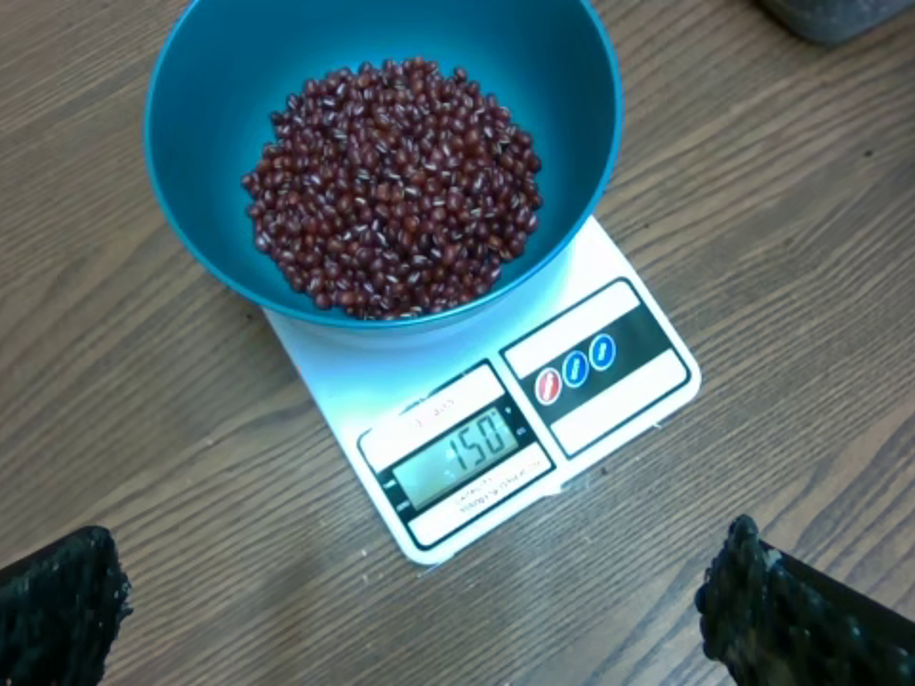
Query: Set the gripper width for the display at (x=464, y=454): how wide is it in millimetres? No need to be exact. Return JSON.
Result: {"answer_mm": 20}
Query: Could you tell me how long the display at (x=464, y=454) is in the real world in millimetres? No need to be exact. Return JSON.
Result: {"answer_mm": 51}
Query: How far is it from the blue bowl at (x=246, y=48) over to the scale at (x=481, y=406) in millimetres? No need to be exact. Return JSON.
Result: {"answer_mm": 178}
